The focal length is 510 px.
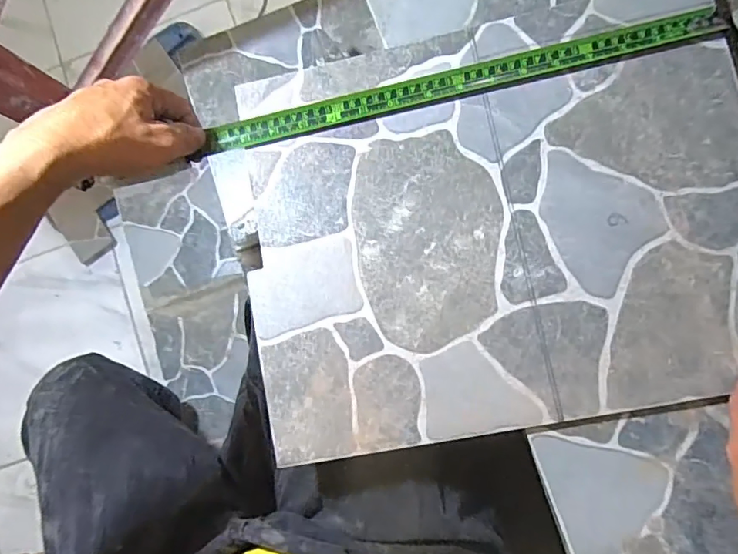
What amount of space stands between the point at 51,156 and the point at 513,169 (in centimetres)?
32.1

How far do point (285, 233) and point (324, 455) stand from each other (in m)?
0.18

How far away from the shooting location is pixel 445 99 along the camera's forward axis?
0.41 meters

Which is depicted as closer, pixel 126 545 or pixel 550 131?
pixel 550 131

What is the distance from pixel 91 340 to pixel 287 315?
0.85 metres

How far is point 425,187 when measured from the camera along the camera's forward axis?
1.333 feet

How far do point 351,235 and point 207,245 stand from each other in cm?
45.4

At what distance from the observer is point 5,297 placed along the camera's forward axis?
1.10 meters

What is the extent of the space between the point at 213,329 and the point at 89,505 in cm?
31.0

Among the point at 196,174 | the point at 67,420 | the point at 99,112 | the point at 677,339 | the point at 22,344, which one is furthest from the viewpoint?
the point at 22,344

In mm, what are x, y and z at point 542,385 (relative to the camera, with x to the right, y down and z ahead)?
(129, 81, 384)

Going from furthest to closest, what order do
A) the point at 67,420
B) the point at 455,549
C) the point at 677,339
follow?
the point at 67,420, the point at 455,549, the point at 677,339

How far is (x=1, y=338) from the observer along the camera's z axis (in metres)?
1.11

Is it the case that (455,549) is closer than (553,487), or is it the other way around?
(553,487)

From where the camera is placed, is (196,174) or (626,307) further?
(196,174)

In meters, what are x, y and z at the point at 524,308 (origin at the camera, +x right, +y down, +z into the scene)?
(0.119, 0.024, 0.390)

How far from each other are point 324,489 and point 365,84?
385 mm

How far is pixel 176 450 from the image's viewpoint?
0.56 metres

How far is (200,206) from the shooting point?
2.640 ft

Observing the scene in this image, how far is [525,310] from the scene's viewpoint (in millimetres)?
390

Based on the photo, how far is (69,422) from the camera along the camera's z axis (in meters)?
0.55

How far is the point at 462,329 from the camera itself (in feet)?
1.30

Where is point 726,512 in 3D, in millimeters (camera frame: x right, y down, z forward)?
(254, 167, 367)
